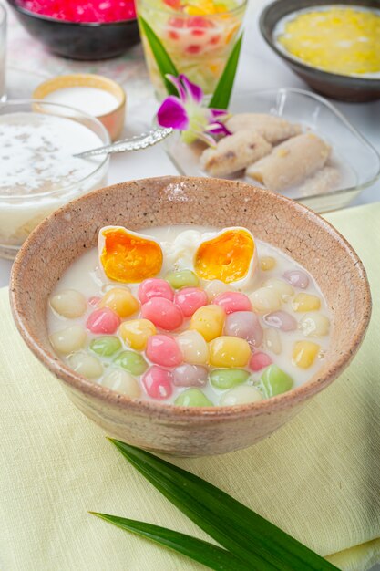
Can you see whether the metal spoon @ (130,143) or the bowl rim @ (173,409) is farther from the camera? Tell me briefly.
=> The metal spoon, by depth.
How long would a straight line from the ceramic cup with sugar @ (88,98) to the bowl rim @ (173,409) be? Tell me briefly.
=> Roughly 35.5 centimeters.
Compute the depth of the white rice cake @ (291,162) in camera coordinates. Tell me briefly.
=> Roughly 69.6 centimeters from the viewpoint.
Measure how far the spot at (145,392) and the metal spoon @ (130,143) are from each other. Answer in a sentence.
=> It comes to 21.1 centimeters.
